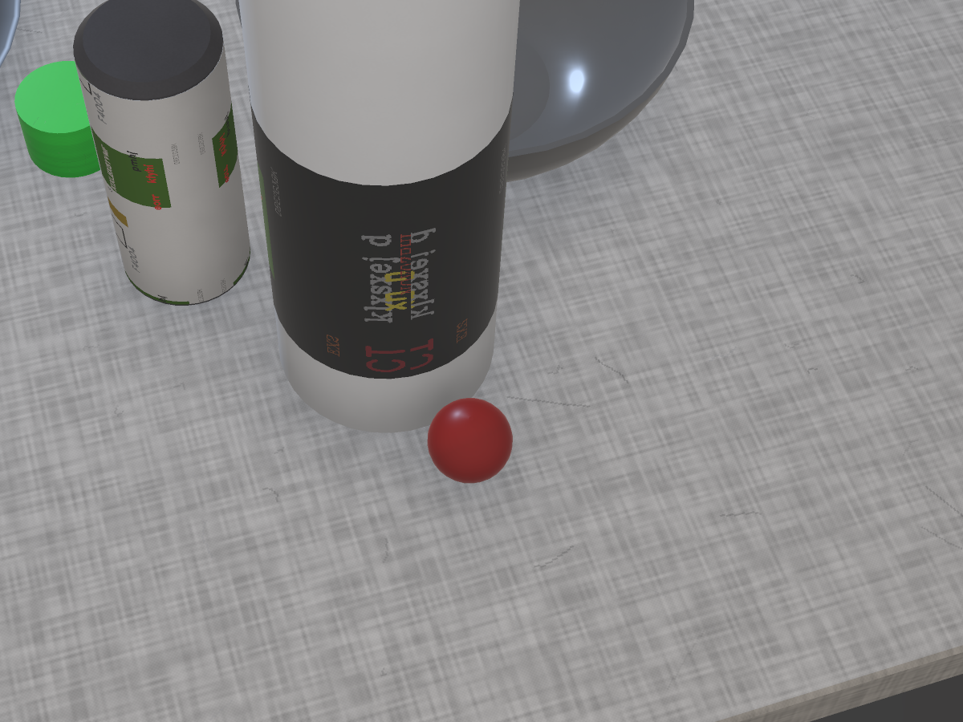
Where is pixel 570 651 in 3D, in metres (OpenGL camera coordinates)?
(0.033, -0.107, -0.628)

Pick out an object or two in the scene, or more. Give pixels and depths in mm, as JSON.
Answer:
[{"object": "ball", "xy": [469, 440], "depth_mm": 640}]

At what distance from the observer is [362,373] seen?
0.64 m

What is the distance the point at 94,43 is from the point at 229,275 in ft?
0.42

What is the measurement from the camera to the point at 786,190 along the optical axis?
2.463ft

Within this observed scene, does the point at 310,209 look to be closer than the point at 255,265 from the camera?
Yes

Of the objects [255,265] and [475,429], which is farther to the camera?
[255,265]

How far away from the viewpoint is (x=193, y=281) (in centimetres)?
68.8

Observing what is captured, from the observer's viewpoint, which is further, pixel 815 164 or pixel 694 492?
pixel 815 164

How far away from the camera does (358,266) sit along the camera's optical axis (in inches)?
23.00

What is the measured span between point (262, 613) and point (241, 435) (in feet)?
0.25

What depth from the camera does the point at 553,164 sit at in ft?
2.27

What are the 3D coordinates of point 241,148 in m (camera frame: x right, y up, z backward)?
(-0.106, 0.093, -0.753)

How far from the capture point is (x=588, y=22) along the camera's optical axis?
0.78 m

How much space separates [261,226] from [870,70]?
0.956 ft

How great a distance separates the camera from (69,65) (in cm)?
73.7

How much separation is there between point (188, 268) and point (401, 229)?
14.5 centimetres

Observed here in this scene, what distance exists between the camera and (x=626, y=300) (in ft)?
2.35
